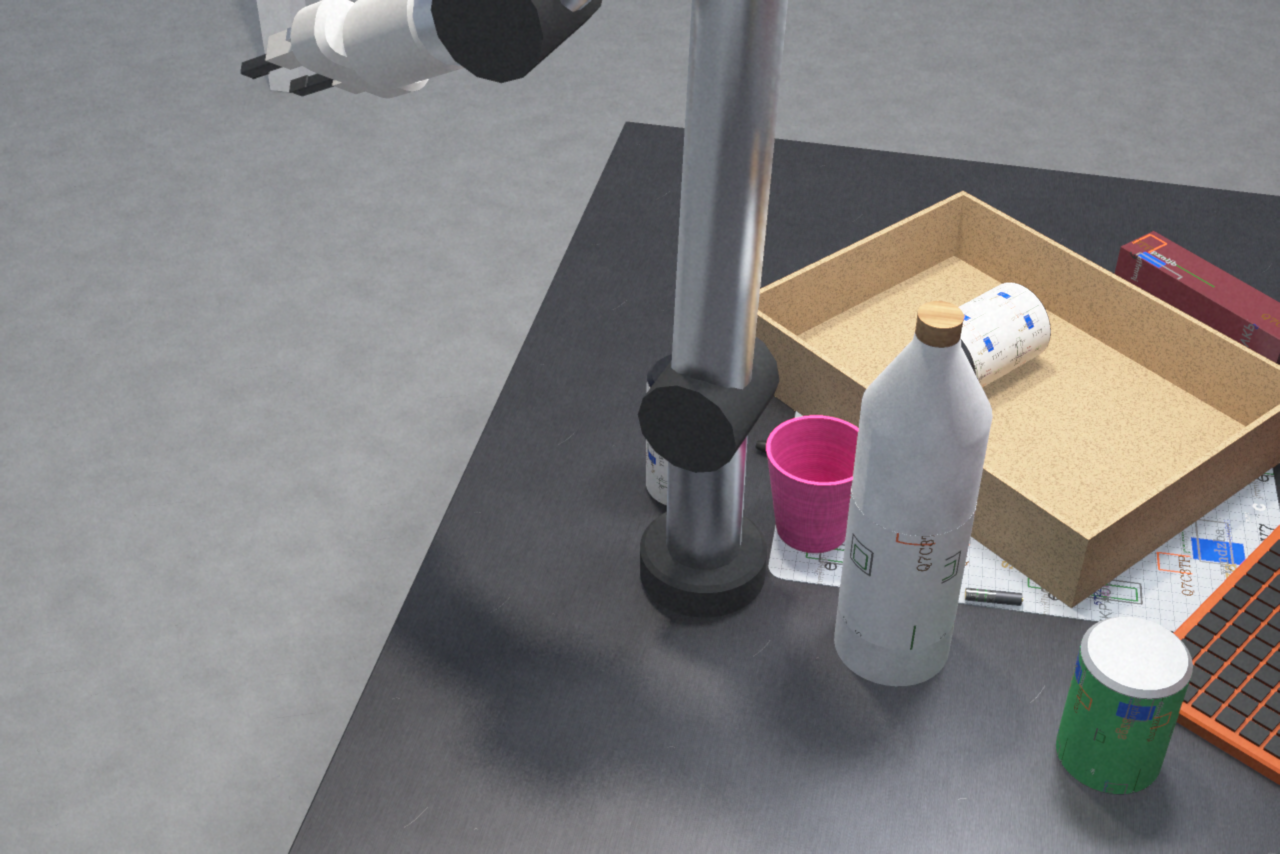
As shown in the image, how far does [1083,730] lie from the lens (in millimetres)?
1122

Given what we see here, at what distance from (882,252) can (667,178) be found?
30.8cm

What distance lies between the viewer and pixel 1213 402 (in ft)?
4.823

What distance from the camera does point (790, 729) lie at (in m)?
1.190

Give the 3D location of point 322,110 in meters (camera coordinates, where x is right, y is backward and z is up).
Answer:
(-0.690, -3.547, 0.688)

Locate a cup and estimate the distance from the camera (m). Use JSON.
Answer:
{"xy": [815, 459], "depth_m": 1.348}

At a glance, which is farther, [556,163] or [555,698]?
[556,163]

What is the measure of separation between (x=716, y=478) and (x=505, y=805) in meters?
0.280

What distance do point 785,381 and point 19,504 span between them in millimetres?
1575

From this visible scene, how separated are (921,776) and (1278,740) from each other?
25.6 cm

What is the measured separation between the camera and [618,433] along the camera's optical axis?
56.98 inches

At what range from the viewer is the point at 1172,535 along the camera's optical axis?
1.343 metres

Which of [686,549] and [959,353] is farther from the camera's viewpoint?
[686,549]

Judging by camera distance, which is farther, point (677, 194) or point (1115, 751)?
point (677, 194)

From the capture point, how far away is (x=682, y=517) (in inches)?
48.78

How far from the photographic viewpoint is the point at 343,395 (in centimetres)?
278.6

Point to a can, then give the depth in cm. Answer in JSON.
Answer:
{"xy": [1123, 704], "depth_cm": 108.4}

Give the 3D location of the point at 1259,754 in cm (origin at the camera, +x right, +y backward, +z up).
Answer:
(43.9, -115.7, -23.2)

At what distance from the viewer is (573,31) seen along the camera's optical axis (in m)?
1.011
